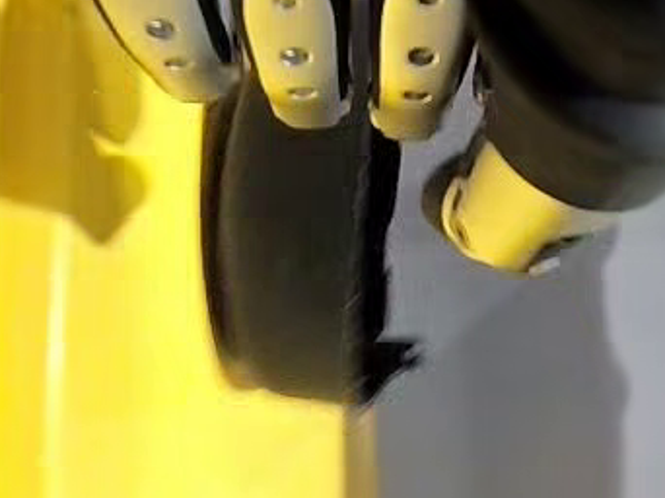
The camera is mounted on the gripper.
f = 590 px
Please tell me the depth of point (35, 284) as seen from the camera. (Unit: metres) The camera is 0.08m from point (35, 284).
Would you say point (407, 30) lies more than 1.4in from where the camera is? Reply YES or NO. YES.
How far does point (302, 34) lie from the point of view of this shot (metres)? Estimated at 0.09m.
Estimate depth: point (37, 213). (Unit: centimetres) 8cm, roughly.
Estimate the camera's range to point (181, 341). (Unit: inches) 4in, roughly.
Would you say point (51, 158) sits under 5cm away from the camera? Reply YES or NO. NO.
